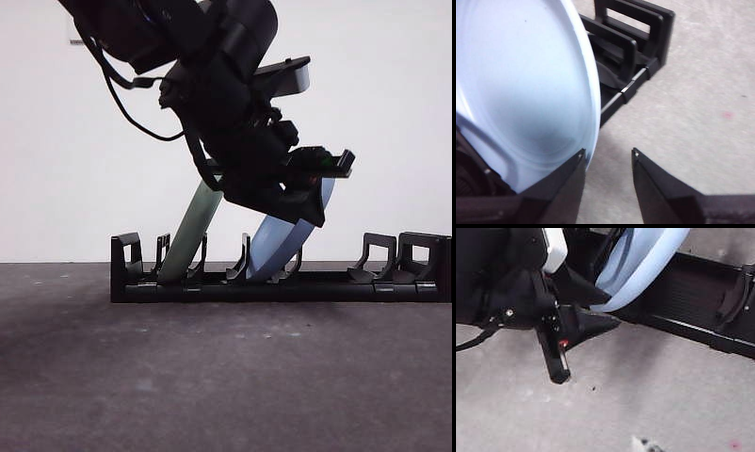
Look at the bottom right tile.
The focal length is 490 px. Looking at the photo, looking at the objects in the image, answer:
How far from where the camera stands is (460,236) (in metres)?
0.31

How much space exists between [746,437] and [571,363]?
0.20m

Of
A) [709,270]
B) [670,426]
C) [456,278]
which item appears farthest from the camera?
[709,270]

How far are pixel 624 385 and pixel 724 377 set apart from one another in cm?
10.7

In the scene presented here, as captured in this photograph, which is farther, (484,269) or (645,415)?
(645,415)

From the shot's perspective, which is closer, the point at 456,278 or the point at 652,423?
the point at 456,278

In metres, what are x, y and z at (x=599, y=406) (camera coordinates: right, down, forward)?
(-0.006, 0.075, 0.547)

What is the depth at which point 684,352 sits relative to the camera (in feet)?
1.91

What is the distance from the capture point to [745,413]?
0.54 meters

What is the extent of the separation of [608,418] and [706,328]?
153mm

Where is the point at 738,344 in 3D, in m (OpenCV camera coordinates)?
(0.144, 0.006, 0.564)

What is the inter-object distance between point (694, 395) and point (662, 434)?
0.194ft

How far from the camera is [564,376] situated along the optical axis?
393 millimetres

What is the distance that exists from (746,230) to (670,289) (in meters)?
0.14

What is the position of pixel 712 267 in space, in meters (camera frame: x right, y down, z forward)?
(0.129, -0.088, 0.629)

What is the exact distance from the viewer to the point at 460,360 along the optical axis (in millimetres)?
592

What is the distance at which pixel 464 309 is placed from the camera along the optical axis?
0.36 m

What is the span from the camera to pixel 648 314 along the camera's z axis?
0.59 metres

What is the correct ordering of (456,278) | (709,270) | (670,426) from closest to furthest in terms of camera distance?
(456,278)
(670,426)
(709,270)

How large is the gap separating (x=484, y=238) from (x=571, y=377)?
27.6cm

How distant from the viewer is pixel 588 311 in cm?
52.9

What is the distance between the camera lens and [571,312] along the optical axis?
0.40 m

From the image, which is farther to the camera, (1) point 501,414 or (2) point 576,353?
(2) point 576,353
